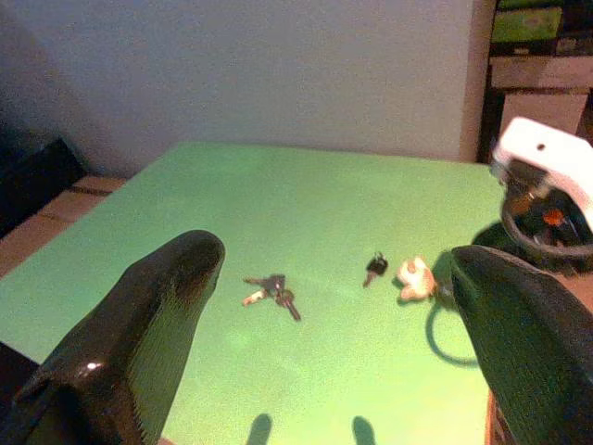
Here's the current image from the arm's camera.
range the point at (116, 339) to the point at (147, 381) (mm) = 11
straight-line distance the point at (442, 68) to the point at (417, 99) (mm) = 51
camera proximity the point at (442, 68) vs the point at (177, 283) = point at (177, 283)
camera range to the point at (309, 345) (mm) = 356
